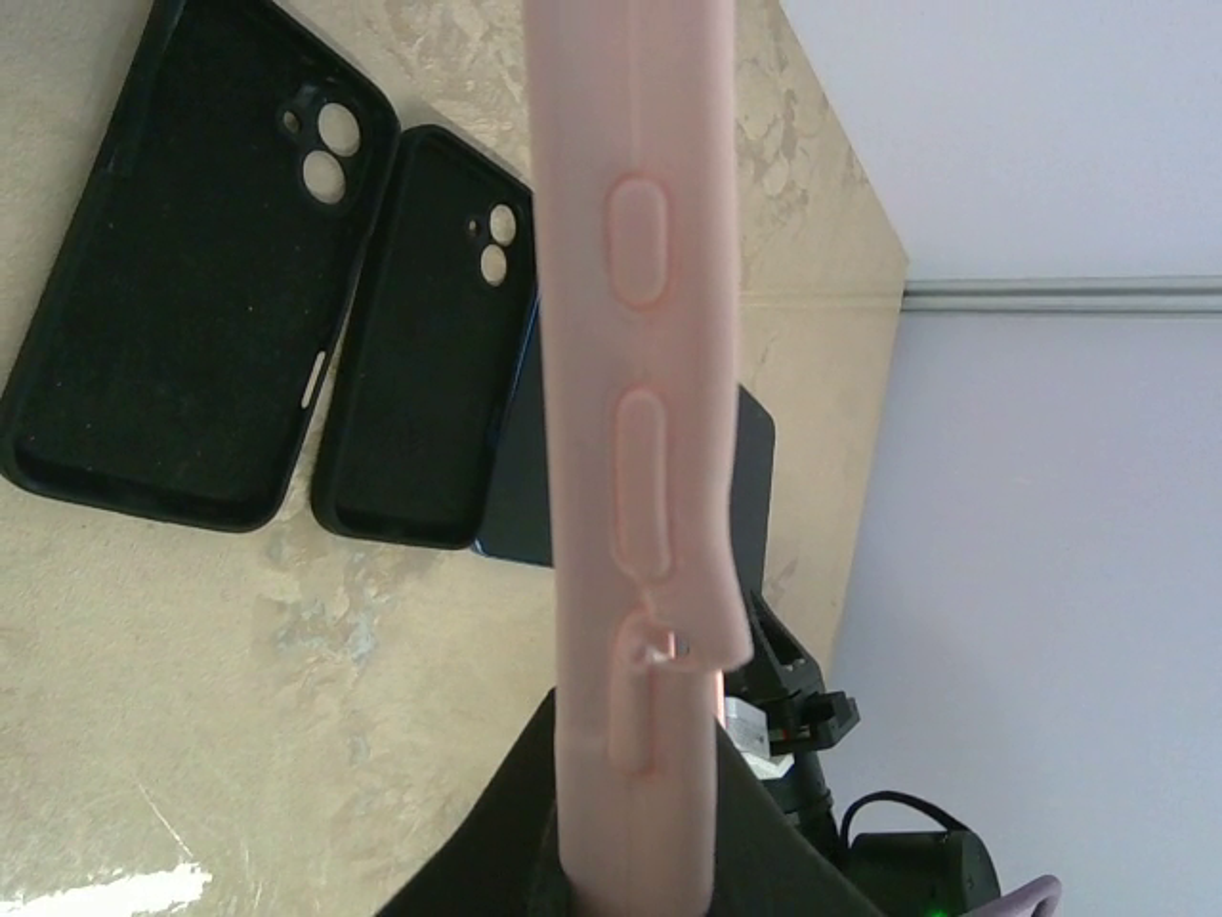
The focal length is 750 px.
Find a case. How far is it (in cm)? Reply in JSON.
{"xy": [621, 383], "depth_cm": 4.6}
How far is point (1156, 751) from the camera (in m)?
0.644
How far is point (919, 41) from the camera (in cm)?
49.6
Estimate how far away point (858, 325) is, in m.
0.682
